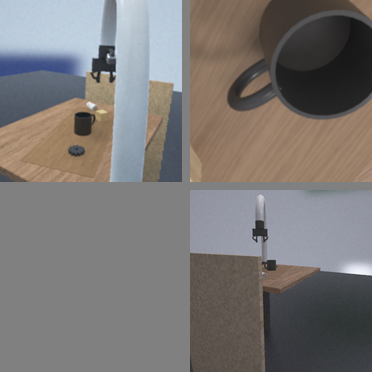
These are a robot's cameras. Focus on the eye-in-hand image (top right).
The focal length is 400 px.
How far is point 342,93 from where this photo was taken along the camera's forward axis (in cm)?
28.5

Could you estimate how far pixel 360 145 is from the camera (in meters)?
0.38

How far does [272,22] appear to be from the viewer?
271 mm

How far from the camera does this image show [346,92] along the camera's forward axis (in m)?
0.28

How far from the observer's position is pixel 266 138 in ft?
1.18

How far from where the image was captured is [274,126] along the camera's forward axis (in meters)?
0.35

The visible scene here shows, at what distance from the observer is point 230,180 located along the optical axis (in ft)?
1.23

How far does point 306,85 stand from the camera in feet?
1.00

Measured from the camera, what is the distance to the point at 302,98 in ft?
0.93
